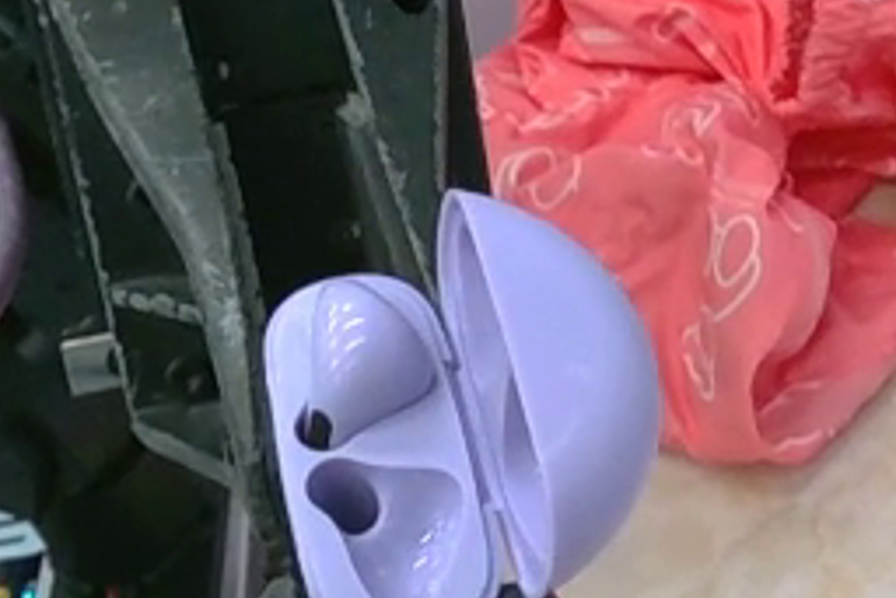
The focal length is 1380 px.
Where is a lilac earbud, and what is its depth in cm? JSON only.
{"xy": [372, 365], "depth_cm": 14.7}
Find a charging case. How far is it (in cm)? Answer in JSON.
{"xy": [505, 477], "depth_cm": 14.1}
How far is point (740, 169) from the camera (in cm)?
49.1
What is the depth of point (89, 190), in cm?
21.7
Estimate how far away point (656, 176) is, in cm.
51.8
